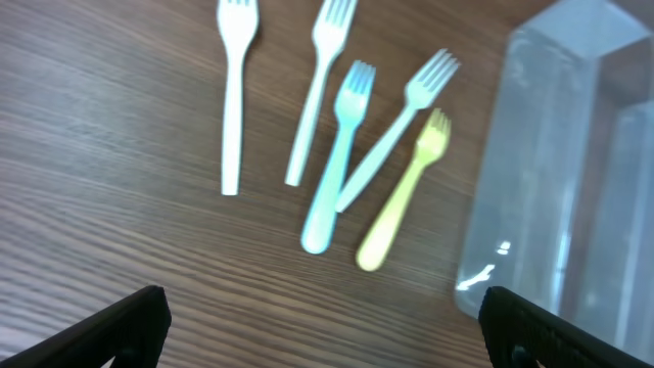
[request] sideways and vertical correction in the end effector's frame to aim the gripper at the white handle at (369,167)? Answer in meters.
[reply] Right 0.035 m; down 0.036 m.
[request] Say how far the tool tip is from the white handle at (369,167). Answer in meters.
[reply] About 0.191 m.
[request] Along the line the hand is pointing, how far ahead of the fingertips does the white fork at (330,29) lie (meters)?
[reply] About 0.235 m.
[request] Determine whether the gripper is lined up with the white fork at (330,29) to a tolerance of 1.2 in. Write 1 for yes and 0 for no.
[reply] 0
